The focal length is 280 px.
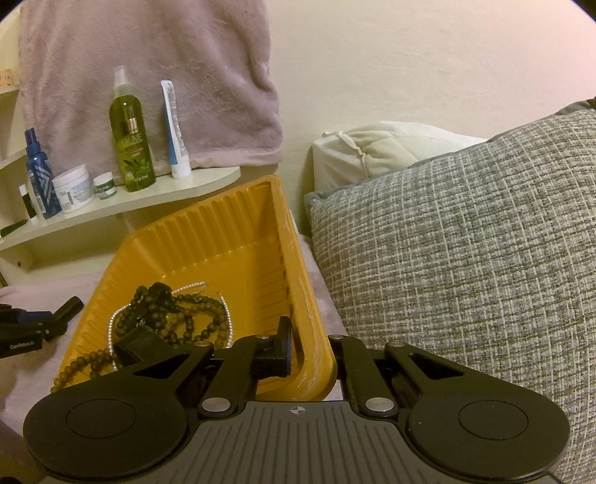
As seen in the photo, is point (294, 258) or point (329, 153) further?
point (329, 153)

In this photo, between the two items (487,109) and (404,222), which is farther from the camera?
(487,109)

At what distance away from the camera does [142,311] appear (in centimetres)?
22.2

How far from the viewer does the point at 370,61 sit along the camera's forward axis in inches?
13.82

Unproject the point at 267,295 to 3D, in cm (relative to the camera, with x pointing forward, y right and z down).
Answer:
(23.0, -2.8, 2.8)

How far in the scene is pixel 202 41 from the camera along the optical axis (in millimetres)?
259

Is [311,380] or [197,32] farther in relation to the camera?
[197,32]

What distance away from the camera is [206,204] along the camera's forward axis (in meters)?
0.301

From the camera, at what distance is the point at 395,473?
0.121 feet

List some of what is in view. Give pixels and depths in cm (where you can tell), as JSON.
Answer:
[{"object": "pearl strand", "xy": [112, 320]}, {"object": "beads", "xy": [179, 309], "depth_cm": 24.4}, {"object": "grey woven cushion", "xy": [466, 242], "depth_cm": 18.3}, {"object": "white pillow", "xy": [380, 149], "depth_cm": 31.3}]

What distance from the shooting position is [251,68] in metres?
0.301

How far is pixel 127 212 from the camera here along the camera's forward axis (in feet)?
1.032

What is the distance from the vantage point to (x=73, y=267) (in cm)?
36.8

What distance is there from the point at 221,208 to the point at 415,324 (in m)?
0.235

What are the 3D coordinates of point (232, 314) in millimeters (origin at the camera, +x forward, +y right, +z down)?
(228, -58, 44)

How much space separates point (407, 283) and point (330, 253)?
10.2cm

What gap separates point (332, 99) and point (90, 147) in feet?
1.263

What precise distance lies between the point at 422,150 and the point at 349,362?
0.305 metres
